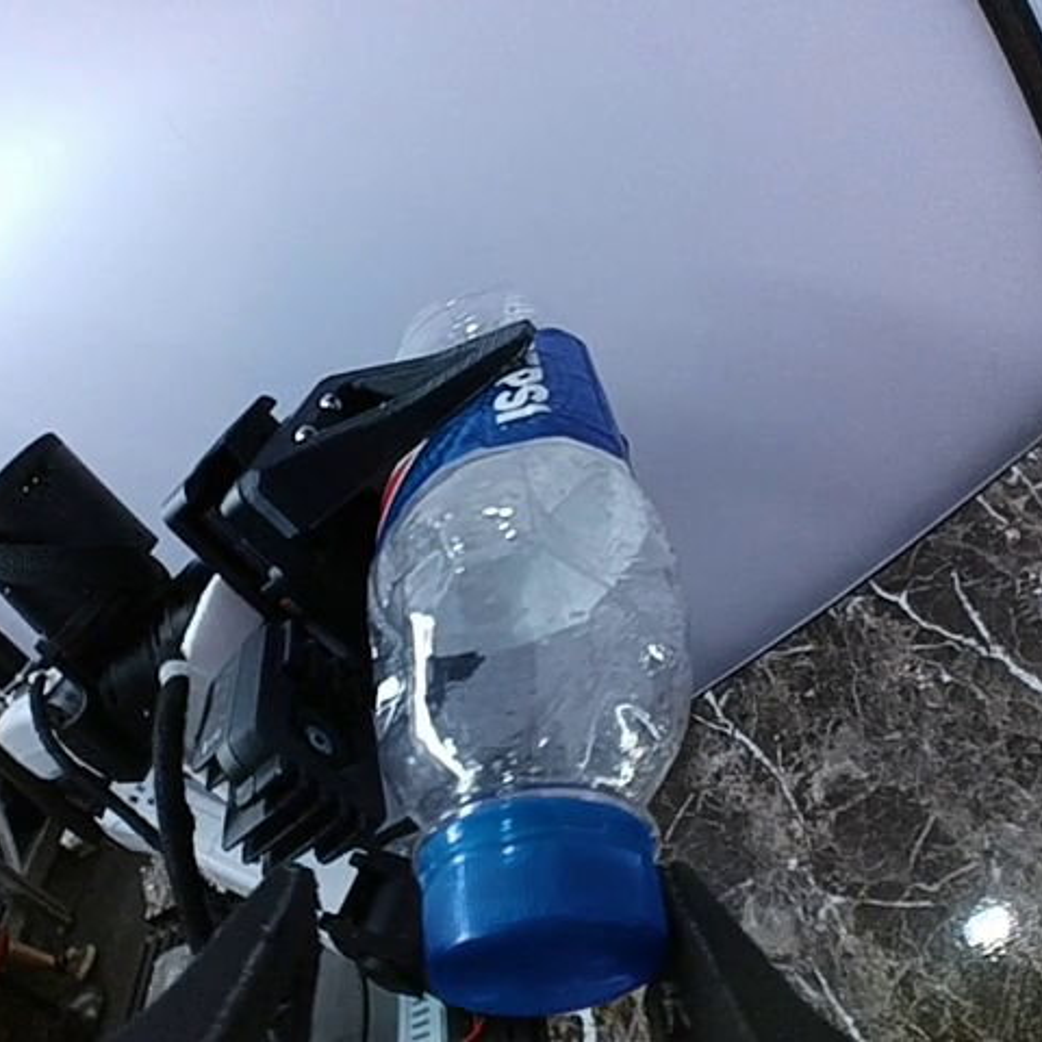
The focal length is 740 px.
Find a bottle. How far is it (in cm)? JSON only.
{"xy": [526, 595], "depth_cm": 10.7}
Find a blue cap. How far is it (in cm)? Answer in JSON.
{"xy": [545, 921], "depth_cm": 7.2}
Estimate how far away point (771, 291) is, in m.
0.492
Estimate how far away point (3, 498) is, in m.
0.225
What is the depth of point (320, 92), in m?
0.418
